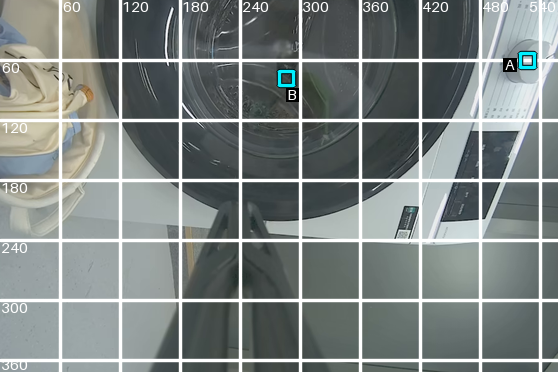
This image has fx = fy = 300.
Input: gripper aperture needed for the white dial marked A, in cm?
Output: 5.3
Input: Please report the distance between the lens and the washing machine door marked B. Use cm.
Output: 46.8
